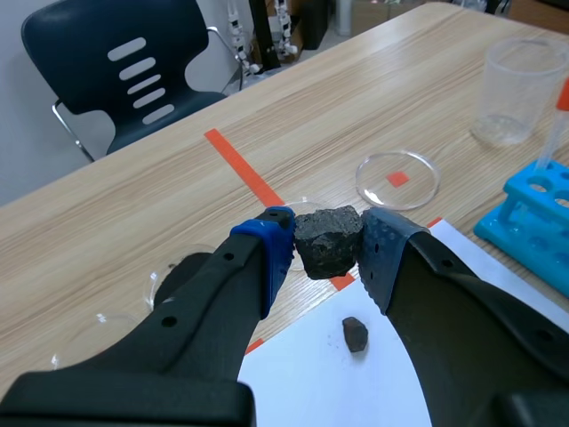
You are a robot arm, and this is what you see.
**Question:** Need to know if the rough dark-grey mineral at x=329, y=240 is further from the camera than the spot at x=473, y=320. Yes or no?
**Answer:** yes

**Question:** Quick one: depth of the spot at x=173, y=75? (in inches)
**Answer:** 42.8 in from the camera.

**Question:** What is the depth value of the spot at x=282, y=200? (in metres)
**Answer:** 0.410 m or so.

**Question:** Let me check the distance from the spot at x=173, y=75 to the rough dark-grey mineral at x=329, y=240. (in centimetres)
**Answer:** 112.7 cm

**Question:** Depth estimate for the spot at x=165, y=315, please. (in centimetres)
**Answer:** Depth: 7.7 cm.

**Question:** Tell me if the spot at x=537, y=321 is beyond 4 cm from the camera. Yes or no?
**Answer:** yes

